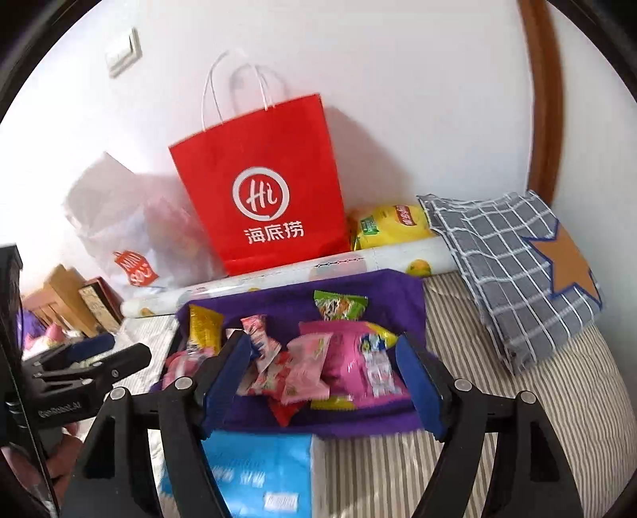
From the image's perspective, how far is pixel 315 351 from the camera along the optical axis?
22.4 cm

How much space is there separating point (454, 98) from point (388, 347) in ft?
1.376

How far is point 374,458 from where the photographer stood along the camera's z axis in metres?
0.181

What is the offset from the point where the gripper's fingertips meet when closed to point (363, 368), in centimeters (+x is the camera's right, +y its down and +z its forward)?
(3.4, 5.1, 7.9)

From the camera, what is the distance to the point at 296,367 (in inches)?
8.88

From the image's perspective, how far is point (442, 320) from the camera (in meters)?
0.291

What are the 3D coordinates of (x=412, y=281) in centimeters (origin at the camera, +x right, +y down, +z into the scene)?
(11.9, 1.4, 31.7)

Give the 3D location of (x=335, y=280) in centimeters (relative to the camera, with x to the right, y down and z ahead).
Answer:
(1.6, 1.3, 33.9)

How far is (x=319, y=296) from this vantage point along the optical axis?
1.077 feet

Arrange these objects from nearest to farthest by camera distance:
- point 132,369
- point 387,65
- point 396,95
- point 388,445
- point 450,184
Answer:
point 132,369
point 388,445
point 387,65
point 396,95
point 450,184

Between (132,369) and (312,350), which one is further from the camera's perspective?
(312,350)

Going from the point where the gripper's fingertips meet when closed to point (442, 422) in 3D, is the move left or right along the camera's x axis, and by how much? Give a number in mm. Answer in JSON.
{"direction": "right", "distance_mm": 37}

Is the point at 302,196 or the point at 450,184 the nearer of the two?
the point at 302,196

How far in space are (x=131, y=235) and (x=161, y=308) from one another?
14.6 centimetres

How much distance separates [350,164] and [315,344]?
0.316 metres

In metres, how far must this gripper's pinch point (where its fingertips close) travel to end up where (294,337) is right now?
0.194

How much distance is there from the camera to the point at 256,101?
318 millimetres

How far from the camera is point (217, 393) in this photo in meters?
0.073

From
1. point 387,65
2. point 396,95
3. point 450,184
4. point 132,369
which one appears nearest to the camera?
point 132,369

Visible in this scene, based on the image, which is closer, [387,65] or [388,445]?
[388,445]

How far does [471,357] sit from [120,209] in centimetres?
53.9

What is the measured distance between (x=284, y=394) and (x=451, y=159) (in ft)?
1.534

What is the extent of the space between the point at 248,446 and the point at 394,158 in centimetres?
45.9

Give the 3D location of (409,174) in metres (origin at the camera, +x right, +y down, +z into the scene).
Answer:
(0.158, -0.180, 0.413)

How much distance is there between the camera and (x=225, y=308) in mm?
356

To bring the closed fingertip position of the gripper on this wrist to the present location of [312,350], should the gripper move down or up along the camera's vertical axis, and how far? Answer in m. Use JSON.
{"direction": "down", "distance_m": 0.040}

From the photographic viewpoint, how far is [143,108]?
0.285 metres
